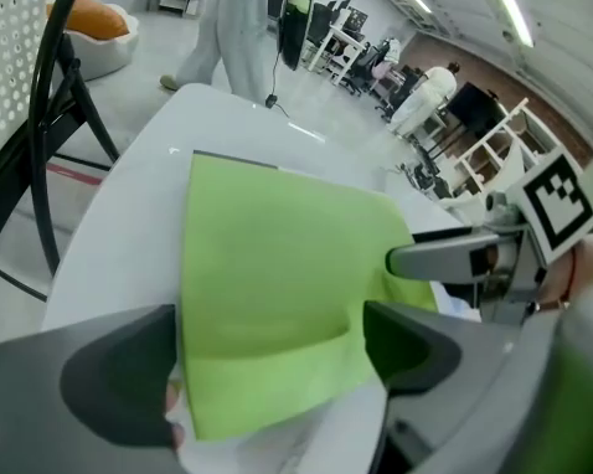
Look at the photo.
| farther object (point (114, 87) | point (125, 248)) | point (114, 87) |
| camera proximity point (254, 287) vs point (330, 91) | point (254, 287) |
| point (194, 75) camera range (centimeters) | 62.8 |
